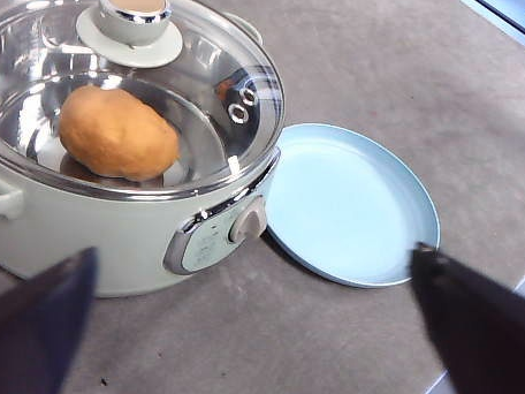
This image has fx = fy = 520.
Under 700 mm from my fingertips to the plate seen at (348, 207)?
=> Yes.
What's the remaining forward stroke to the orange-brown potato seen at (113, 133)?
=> Approximately 24.3 cm.
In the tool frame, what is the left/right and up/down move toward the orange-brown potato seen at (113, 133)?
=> Left: 10.3 cm, down: 4.4 cm.
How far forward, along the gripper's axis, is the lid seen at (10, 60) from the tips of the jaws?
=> Approximately 28.0 cm.
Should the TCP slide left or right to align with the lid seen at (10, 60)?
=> Left.
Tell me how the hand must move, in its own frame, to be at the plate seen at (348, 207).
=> Right: 9.4 cm, down: 16.4 cm, forward: 36.4 cm.
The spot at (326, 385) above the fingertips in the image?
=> No.
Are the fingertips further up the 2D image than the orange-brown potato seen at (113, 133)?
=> No.
